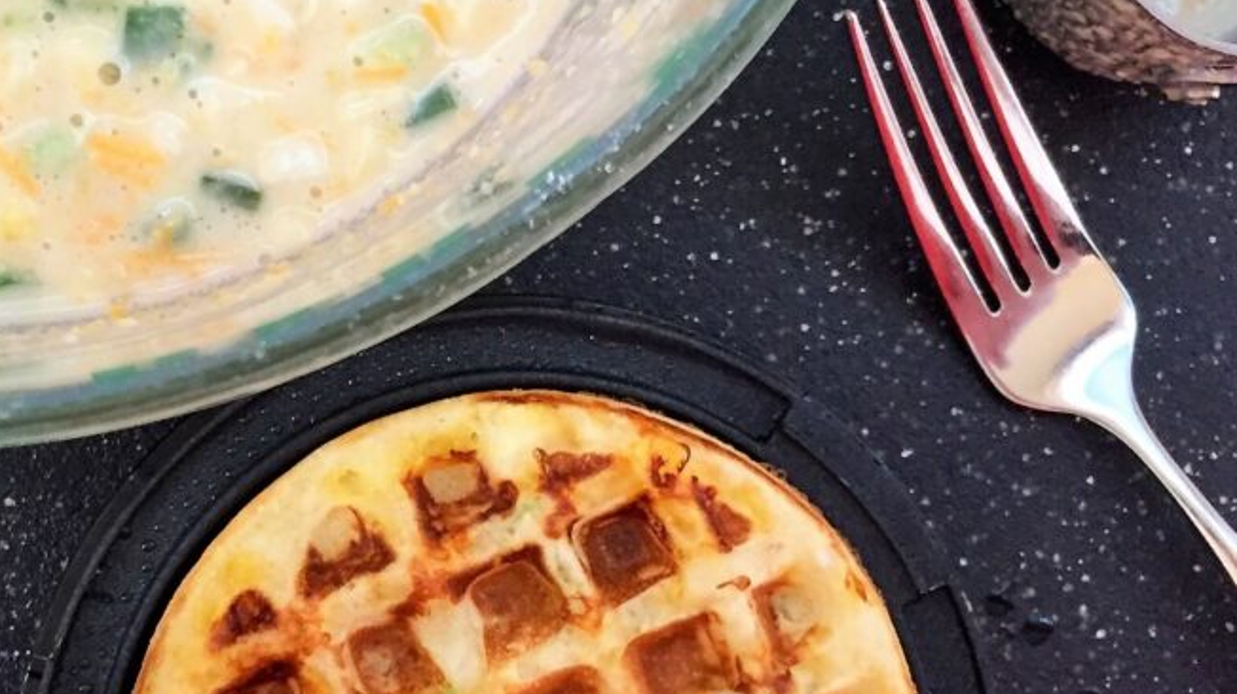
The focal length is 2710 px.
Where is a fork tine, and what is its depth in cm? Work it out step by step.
Location: (921, 196)
Endpoints: (847, 18), (972, 332)
Span in pixels = sqrt((972 - 847)^2 + (332 - 18)^2) = 338 px
Actual span ≈ 4.5 cm
Distance = focal length * actual span / span in pixels = 2710 * 4.5 / 338 = 36.1 cm
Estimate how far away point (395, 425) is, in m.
0.349
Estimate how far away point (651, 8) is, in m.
0.307
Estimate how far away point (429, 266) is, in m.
0.302
